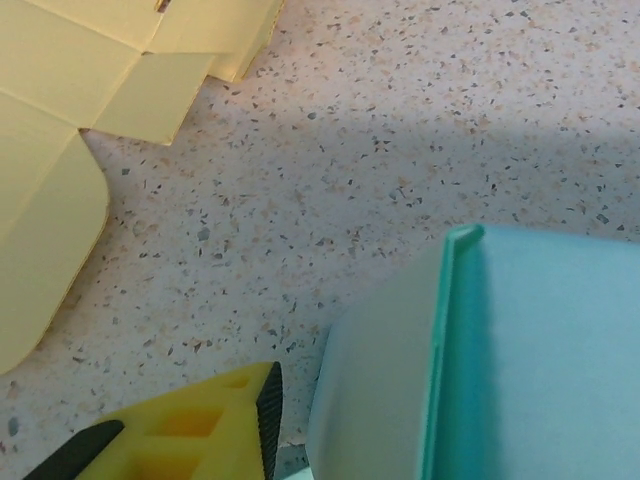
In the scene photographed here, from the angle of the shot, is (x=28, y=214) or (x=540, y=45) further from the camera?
(x=540, y=45)

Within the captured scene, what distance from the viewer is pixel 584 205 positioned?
0.502 feet

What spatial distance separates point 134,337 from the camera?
132 mm

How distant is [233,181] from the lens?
0.147 meters

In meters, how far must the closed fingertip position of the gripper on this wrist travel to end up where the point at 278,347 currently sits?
0.044

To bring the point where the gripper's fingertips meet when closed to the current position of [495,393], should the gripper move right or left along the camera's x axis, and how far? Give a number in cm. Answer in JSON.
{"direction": "right", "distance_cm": 2.4}

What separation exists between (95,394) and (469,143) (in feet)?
0.540

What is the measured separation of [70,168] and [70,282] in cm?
4.6

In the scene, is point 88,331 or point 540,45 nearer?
point 88,331

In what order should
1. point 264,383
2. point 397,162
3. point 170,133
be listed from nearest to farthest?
point 264,383, point 170,133, point 397,162

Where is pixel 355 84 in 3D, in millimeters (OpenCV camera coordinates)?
(15, -64, 160)

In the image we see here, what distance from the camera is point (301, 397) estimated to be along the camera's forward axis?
0.131m

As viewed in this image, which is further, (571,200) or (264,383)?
(571,200)

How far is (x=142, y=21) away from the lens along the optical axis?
6.17 inches

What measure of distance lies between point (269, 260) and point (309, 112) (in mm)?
62

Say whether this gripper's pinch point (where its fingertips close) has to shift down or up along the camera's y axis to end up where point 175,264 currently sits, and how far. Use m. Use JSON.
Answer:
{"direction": "up", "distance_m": 0.025}

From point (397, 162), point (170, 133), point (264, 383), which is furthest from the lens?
point (397, 162)

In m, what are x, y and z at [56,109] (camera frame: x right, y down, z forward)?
(-0.101, -0.050, 0.148)

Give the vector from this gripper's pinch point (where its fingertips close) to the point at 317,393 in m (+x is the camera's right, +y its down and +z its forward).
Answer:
(-0.002, 0.017, 0.035)

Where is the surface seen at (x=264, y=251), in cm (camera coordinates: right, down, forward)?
(-2.0, 0.4, 14.2)

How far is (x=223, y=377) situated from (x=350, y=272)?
71 mm

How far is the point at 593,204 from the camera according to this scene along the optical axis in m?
0.153

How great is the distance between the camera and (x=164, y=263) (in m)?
0.139

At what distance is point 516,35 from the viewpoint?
0.170 metres

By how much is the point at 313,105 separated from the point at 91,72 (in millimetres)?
89

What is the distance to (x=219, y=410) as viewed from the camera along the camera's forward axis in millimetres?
69

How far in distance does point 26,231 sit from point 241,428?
0.123m
